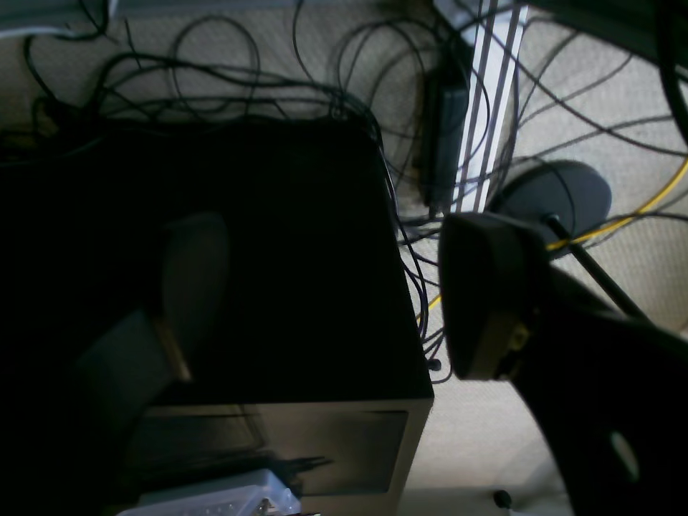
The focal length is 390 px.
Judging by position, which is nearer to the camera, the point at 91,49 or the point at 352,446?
the point at 352,446

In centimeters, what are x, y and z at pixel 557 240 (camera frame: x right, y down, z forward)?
(40.1, -3.3, 73.1)

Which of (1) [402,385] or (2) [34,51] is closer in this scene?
(1) [402,385]

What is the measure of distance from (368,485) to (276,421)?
14.1 cm

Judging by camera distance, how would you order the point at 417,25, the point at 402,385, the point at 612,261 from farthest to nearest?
the point at 612,261 > the point at 417,25 > the point at 402,385

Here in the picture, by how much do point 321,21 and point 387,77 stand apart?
0.123 metres

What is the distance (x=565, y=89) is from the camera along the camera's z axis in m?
0.617

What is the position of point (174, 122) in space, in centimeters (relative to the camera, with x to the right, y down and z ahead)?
(-27.7, -22.1, 63.7)

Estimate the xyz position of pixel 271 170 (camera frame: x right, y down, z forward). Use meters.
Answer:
(-0.096, -0.115, 0.515)

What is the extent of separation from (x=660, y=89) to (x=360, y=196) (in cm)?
55.7

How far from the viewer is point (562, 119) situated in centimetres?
65.2

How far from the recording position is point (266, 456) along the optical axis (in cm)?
30.5

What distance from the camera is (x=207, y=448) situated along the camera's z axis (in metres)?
0.292

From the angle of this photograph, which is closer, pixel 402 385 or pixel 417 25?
pixel 402 385

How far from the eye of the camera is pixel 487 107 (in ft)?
1.952

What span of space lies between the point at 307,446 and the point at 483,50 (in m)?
0.545

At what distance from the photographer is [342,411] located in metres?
0.266

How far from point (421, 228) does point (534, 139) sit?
246 mm

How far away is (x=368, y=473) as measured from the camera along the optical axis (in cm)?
33.2

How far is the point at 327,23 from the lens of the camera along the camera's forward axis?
0.553 metres

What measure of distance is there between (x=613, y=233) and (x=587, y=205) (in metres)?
0.155

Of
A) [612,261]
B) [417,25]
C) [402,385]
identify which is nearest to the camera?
[402,385]

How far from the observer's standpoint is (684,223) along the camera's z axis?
82.5cm
